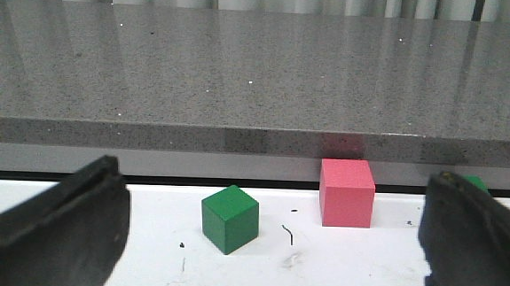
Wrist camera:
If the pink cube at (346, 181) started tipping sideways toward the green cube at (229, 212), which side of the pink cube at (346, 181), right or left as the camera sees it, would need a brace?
left
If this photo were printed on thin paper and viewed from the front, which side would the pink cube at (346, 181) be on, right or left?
right
